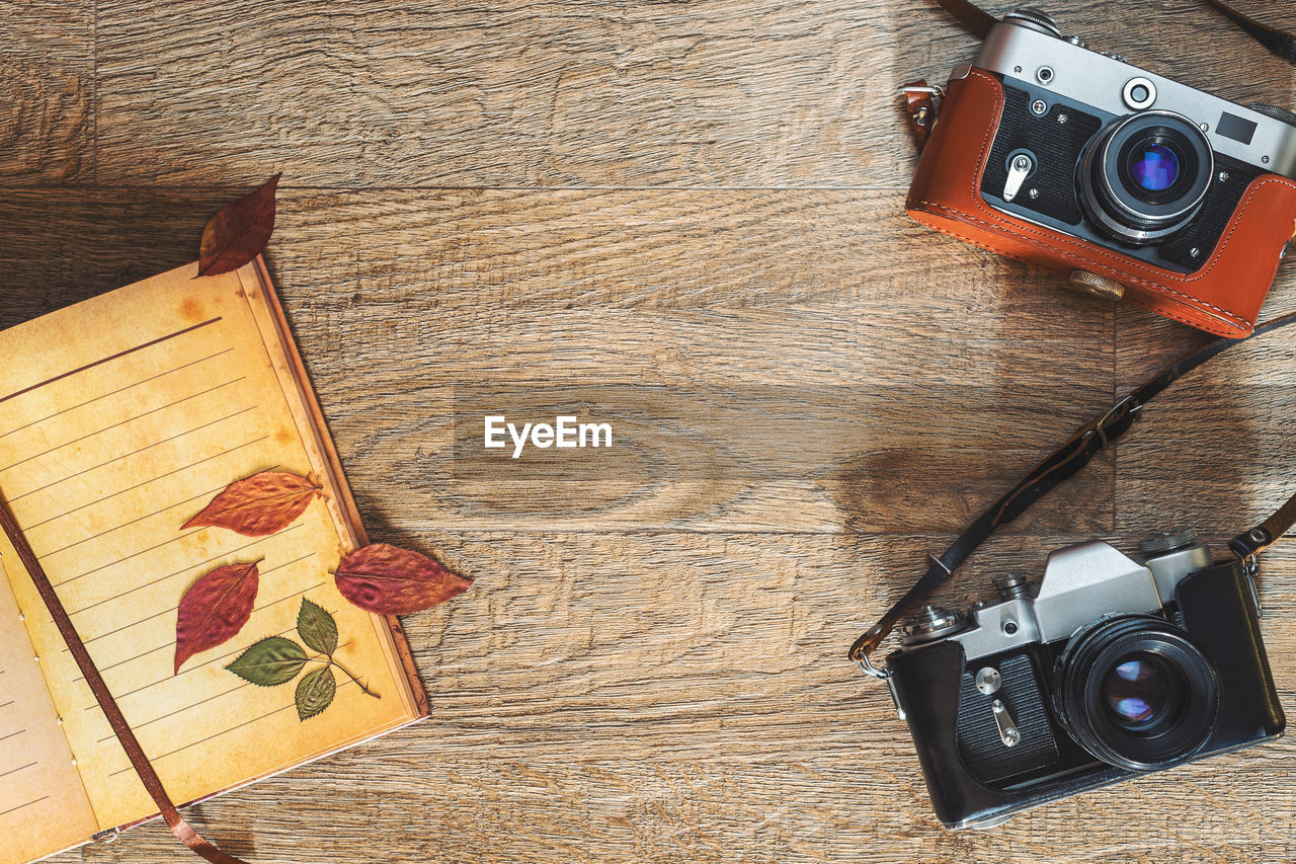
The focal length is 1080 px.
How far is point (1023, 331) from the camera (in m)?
0.44
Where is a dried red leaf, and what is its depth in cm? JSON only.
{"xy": [396, 580], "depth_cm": 43.1}
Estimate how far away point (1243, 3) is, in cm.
43.7
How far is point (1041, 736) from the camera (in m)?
0.40
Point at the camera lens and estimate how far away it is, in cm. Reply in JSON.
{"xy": [1137, 693], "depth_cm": 39.0}
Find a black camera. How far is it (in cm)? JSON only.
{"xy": [1086, 679], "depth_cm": 38.1}
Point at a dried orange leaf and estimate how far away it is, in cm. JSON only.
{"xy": [258, 503], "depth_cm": 42.3}
